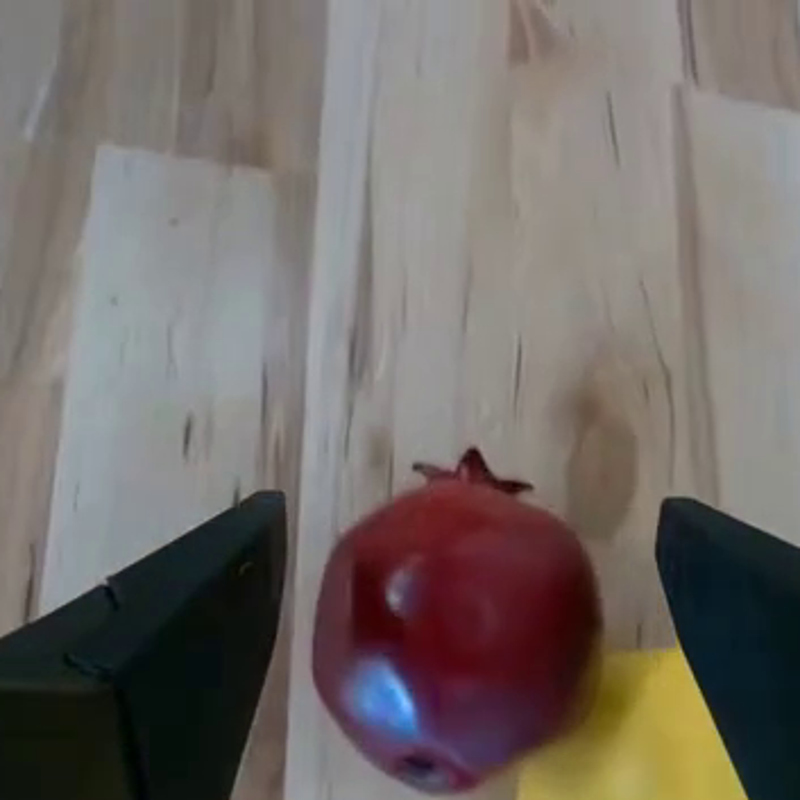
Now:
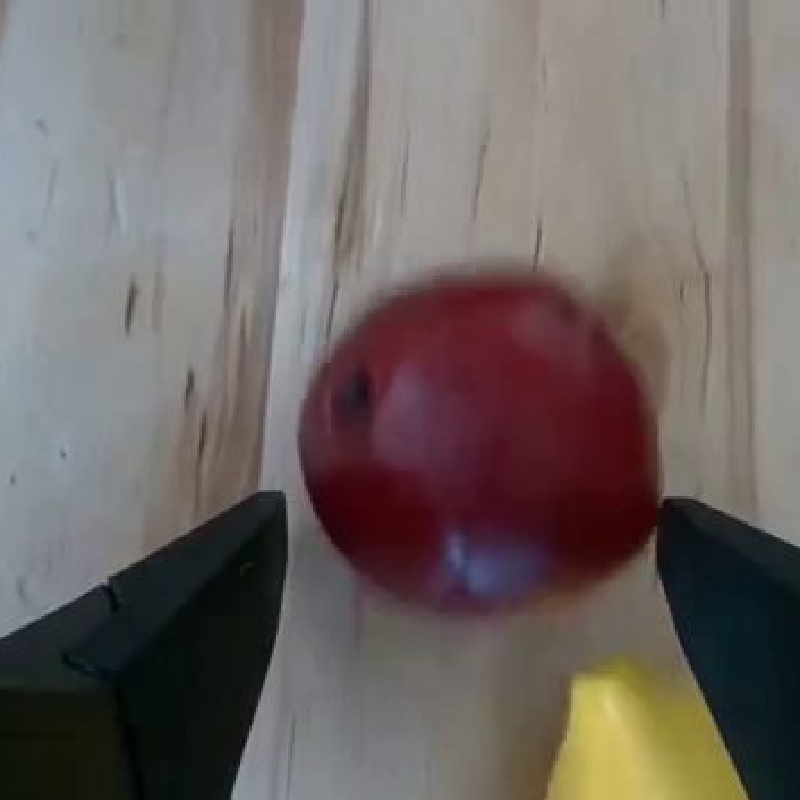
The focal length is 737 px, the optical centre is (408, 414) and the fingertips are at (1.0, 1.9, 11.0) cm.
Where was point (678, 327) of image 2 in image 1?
[645, 419]
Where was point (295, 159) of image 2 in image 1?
[315, 300]
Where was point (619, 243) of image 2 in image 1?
[588, 351]
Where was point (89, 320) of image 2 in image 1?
[154, 449]
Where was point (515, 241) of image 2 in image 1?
[499, 355]
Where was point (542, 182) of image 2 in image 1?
[520, 304]
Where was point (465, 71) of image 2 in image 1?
[451, 217]
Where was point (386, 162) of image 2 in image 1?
[389, 295]
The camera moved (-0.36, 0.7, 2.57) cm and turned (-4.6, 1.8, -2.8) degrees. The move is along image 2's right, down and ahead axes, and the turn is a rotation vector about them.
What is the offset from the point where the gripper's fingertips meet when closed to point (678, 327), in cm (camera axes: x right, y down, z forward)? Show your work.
Match in image 1: (645, 419)
Lens distortion: small
With the camera's turn undone = (645, 419) rotated by (4.6, -1.8, 2.8) degrees = (621, 371)
Parallax in x = 621 - 678 = -57 px
Pixels from centre = 621 - 408 = 213 px
Depth = (focal length × move right - pixels from centre × move ahead) / parallax = (737 × (-0.36) - 213 × 2.57) / (-57) = (-265.32 - 547.41) / (-57) = -812.73 / (-57) = 14.3 cm
Right of the camera = (x - centre x) × depth / focal length = (678 - 408) × 14.3 / 737 = 5.2 cm
Down from the camera = (y - centre y) × depth / focal length = (327 - 414) × 14.3 / 737 = -1.7 cm
Offset = (right, down, depth) - fingertips = (5.2, -1.7, 14.3) - (1.0, 1.9, 11.0) = (4.2, -3.6, 3.3) cm
Is that point where the fingertips would close? no
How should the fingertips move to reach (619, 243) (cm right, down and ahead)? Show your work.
Match in image 1: (588, 351)
Lens distortion: small
With the camera's turn undone = (588, 351) rotated by (4.6, -1.8, 2.8) degrees = (570, 300)
Parallax in y = 300 - 243 = 57 px
Pixels from centre = 300 - 414 = -114 px
Depth = (focal length × move down - pixels from centre × move ahead) / parallax = (737 × 0.7 - (-114) × 2.57) / 57 = (515.9 - (-292.98)) / 57 = 808.88 / 57 = 14.2 cm
Right of the camera = (x - centre x) × depth / focal length = (619 - 408) × 14.2 / 737 = 4.1 cm
Down from the camera = (y - centre y) × depth / focal length = (243 - 414) × 14.2 / 737 = -3.3 cm
Offset = (right, down, depth) - fingertips = (4.1, -3.3, 14.2) - (1.0, 1.9, 11.0) = (3.1, -5.2, 3.2) cm
Is that point where the fingertips would close? no
